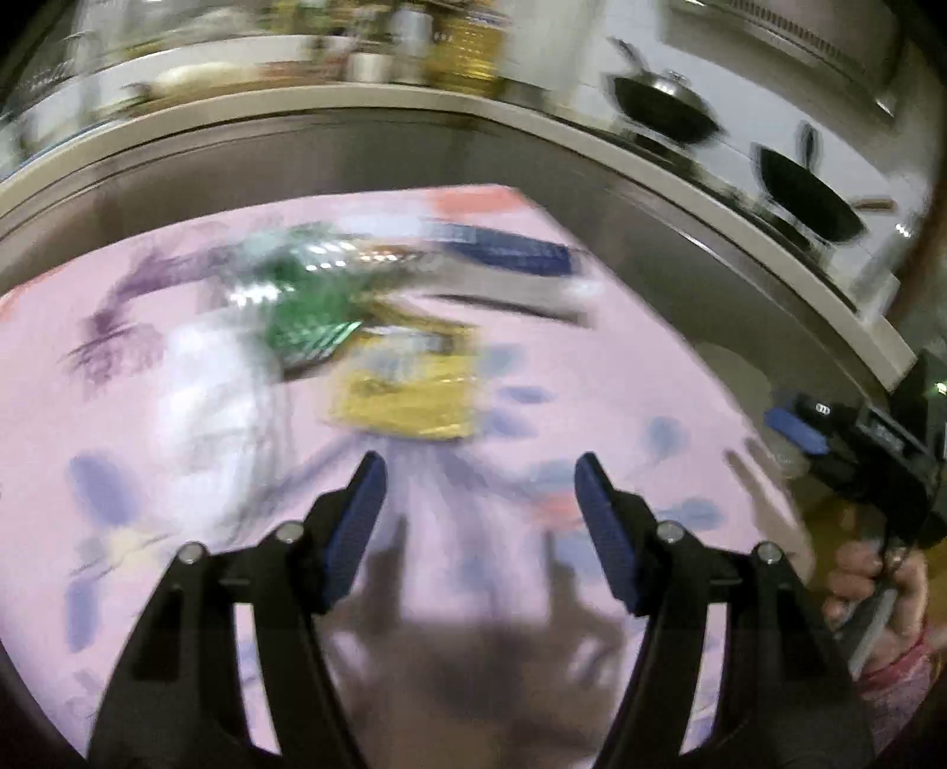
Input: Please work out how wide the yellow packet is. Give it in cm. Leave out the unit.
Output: 7.7
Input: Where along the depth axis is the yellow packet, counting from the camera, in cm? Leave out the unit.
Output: 20.6
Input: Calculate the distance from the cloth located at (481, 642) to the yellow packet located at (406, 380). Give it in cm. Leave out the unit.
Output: 14.3
